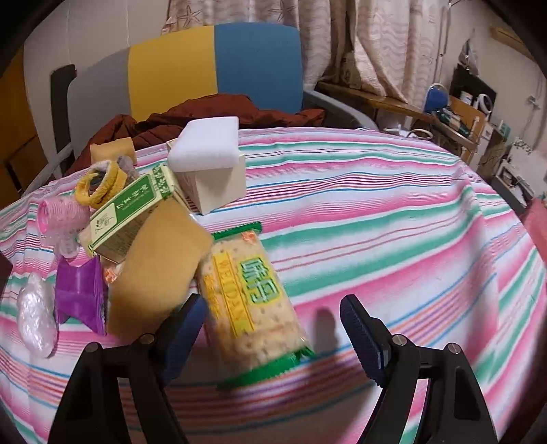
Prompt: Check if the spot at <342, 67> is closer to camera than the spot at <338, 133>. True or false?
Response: false

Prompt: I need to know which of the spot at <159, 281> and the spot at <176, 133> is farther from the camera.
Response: the spot at <176, 133>

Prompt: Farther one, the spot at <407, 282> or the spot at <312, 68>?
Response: the spot at <312, 68>

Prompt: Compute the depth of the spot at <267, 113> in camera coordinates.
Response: approximately 454mm

